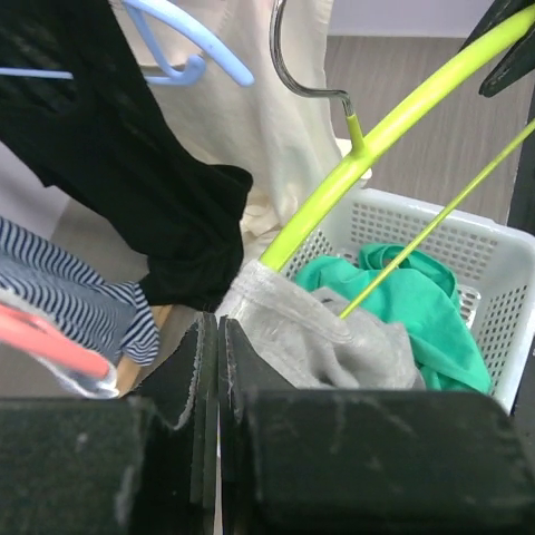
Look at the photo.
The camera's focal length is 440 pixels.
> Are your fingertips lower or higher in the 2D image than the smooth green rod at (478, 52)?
Lower.
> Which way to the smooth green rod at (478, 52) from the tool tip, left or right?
Right.
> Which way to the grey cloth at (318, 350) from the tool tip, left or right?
Right.
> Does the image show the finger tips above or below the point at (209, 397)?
Above.
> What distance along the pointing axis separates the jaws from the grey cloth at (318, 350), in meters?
About 0.04m.
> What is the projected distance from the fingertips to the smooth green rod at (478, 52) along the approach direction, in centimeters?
About 10cm.
